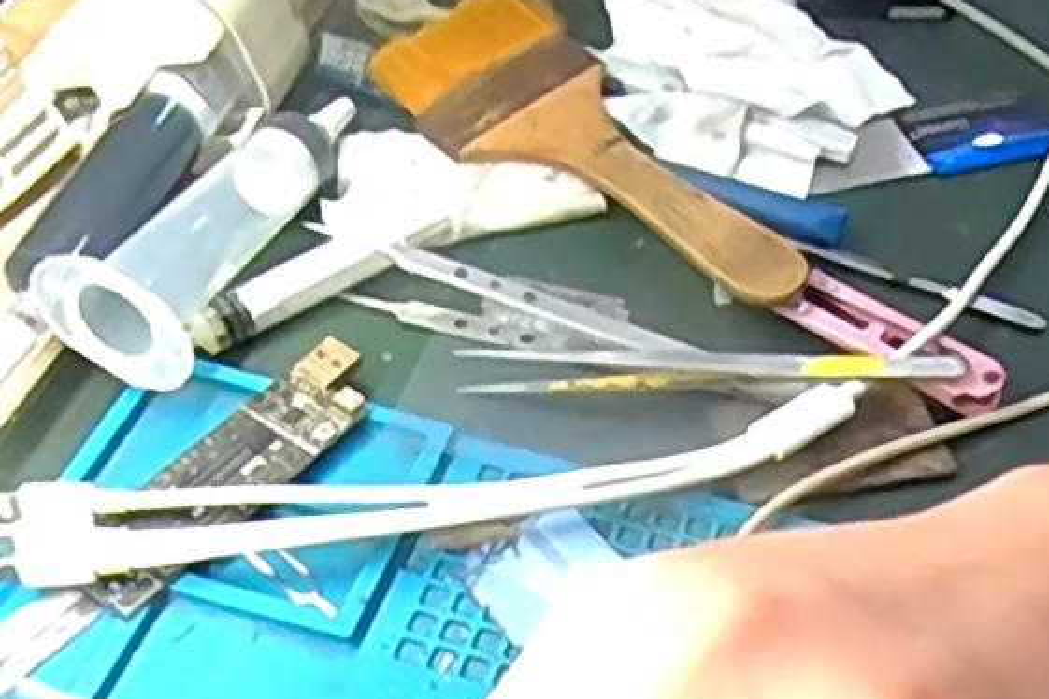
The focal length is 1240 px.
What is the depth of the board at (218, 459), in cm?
31.3
